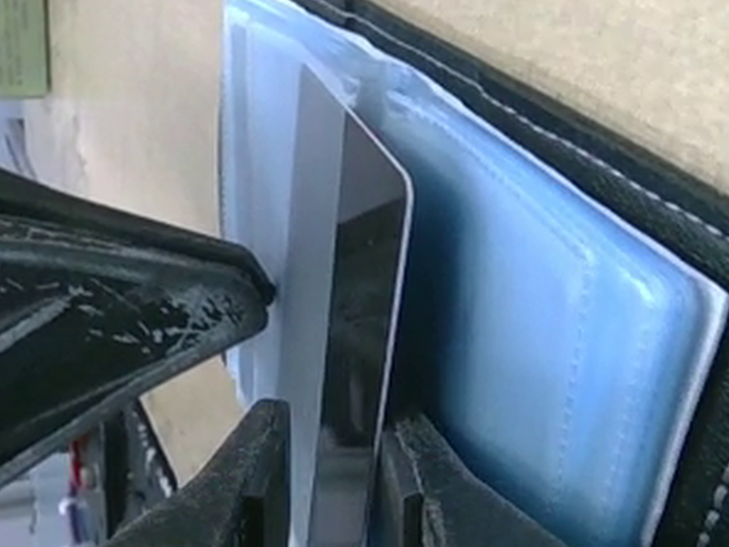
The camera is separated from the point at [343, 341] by 15.3 cm.
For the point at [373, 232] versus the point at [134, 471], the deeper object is the point at [134, 471].
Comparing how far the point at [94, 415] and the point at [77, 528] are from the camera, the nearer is the point at [94, 415].
